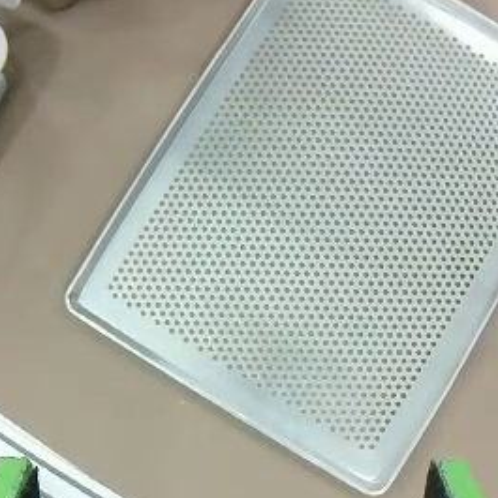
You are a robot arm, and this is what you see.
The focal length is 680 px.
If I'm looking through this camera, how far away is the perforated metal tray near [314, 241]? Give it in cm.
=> 55.1
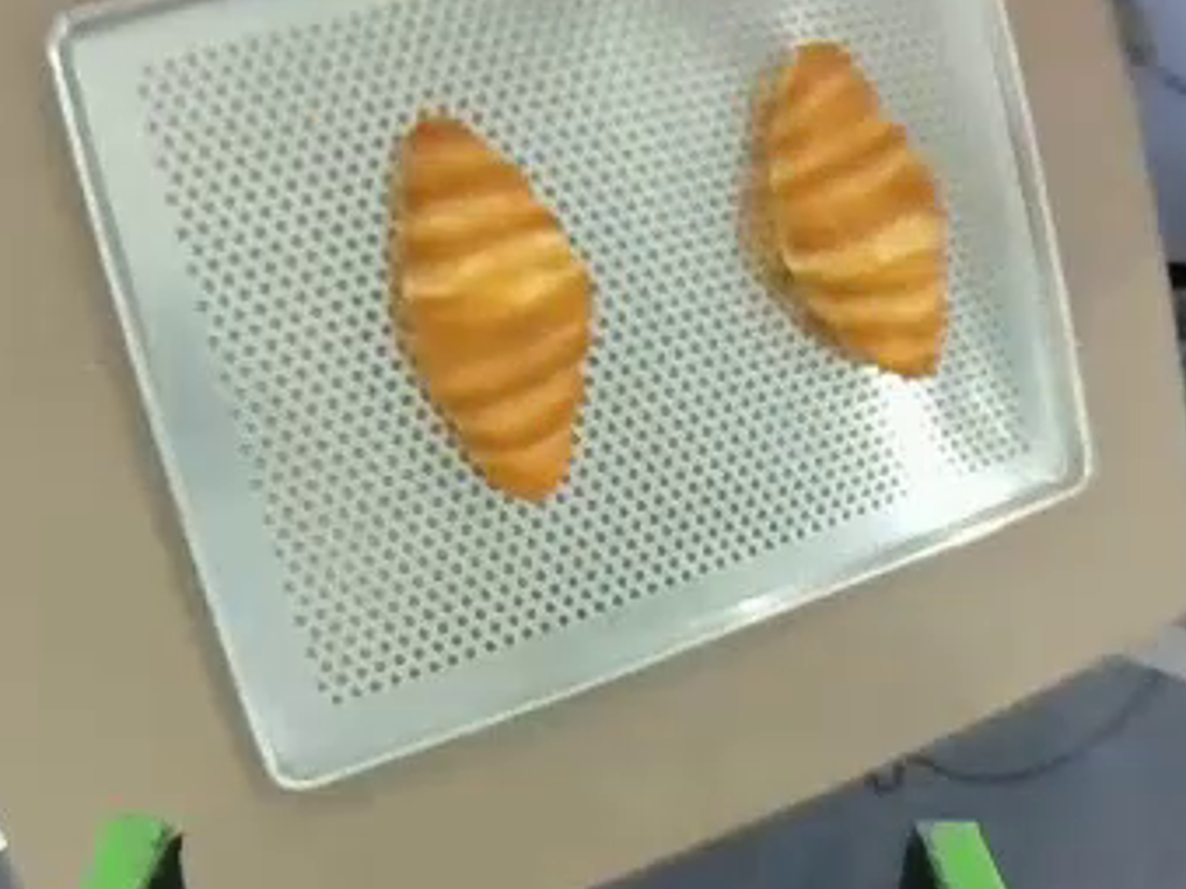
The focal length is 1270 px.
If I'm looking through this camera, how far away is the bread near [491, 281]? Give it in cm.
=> 44.3
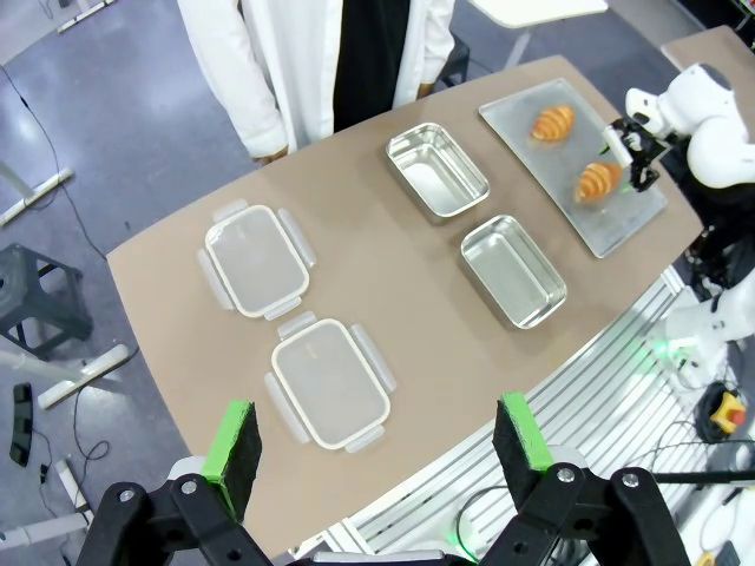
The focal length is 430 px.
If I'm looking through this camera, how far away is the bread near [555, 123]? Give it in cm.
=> 82.4
